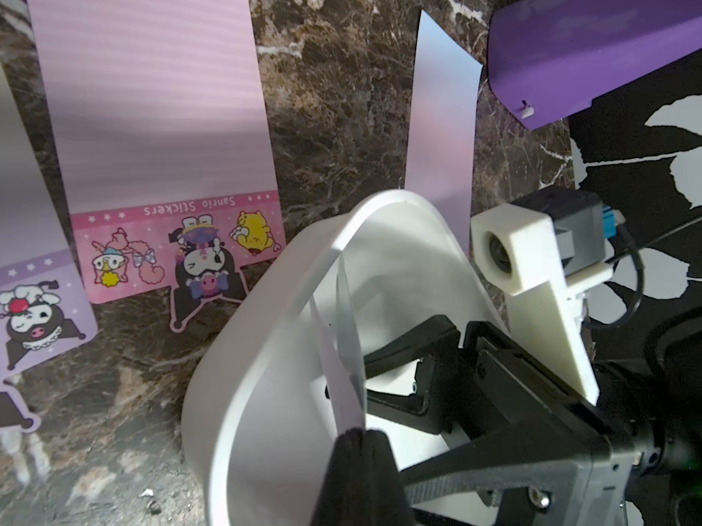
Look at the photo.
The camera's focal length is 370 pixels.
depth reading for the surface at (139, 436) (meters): 0.163
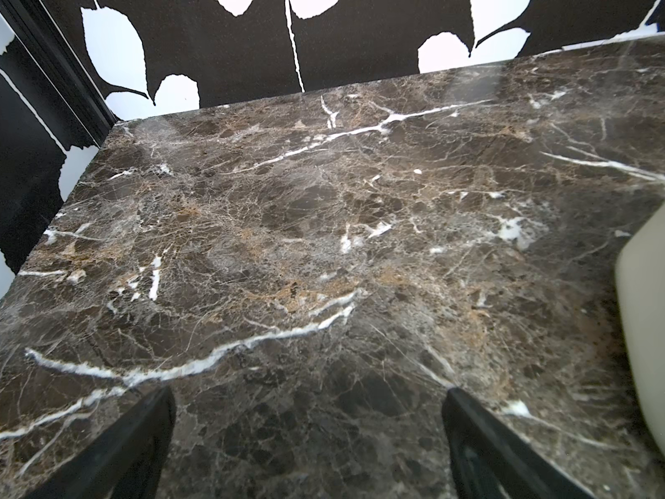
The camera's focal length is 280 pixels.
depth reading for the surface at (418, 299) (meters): 0.185
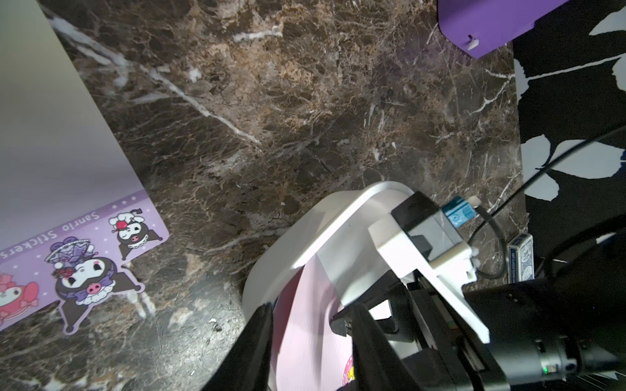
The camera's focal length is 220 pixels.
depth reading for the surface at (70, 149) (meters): 0.124
